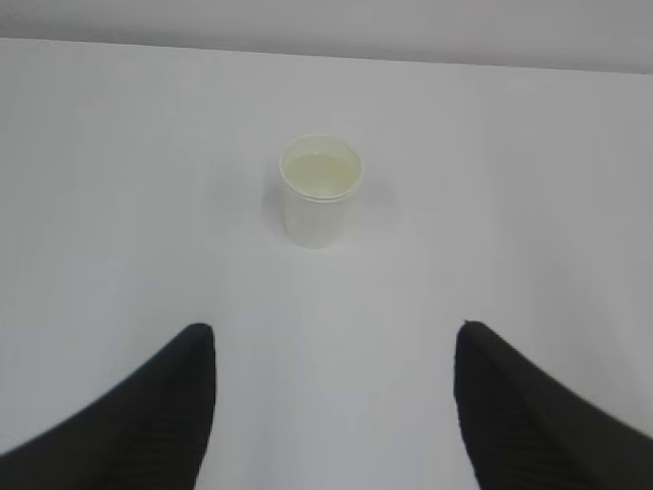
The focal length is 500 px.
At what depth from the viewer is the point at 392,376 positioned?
0.396m

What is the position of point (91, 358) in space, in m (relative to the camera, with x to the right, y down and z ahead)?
(-0.177, 0.098, 0.382)

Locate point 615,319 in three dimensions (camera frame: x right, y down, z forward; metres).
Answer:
(0.255, 0.080, 0.447)

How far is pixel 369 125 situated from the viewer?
0.573 m

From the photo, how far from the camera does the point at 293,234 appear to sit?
45.6 centimetres

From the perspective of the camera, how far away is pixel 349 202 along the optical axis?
424mm

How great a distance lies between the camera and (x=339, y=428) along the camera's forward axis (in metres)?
0.368

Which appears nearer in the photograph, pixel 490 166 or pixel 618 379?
pixel 618 379

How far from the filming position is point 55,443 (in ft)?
0.236

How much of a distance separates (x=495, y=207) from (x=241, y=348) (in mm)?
291

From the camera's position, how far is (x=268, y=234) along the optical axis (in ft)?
1.535

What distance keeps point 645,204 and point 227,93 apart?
47.4 cm

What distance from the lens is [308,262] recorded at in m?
0.453

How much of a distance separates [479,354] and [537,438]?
0.025 m

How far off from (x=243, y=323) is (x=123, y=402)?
1.095 ft

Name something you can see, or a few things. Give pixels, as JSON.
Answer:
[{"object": "paper cup", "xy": [321, 190]}]

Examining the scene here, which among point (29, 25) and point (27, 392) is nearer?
point (27, 392)

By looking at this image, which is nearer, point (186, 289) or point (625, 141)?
point (186, 289)
